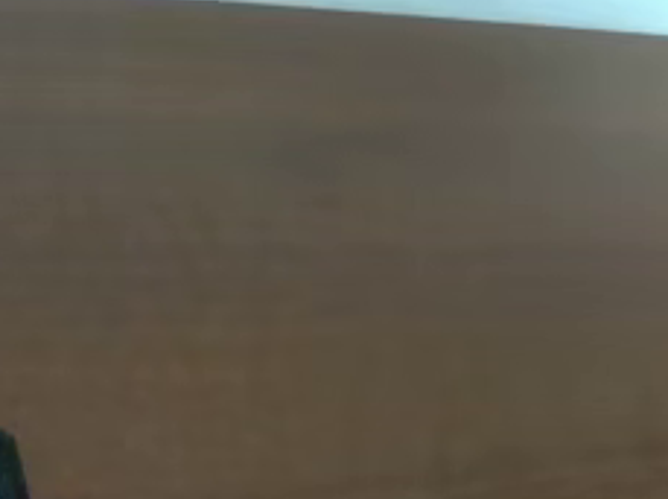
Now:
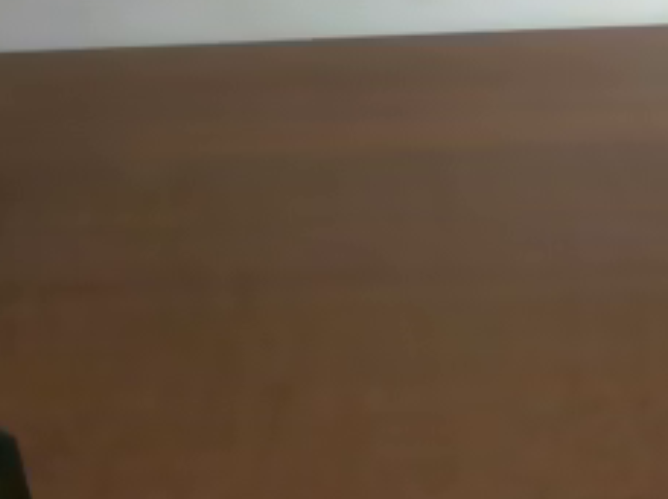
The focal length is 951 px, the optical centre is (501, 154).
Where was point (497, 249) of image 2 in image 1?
[124, 224]
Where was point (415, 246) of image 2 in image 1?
[30, 216]
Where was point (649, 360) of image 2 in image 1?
[270, 343]
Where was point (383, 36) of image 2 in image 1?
out of view
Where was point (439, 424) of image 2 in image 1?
[31, 408]
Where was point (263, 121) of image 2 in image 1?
out of view
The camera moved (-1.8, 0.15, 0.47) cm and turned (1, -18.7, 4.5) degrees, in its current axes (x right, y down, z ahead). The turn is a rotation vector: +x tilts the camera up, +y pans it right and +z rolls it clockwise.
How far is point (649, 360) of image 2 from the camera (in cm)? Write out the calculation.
Same point in image 1: (270, 343)
Lens distortion: small
Without the rotation = (270, 343) rotated by (-1, 18.7, -4.5) degrees = (600, 361)
Parallax in x = 600 − 649 = -49 px
Pixels from centre = 600 − 501 = 99 px
Depth = (focal length × move right − pixels from centre × move ahead) / parallax = (951 × (-1.8) − 99 × 0.47) / (-49) = (-1711.8 − 46.53) / (-49) = -1758.33 / (-49) = 35.9 cm
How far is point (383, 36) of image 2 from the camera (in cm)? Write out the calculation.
Same point in image 1: out of view, so can't triangulate
Depth by eye ≈ 63.1 cm
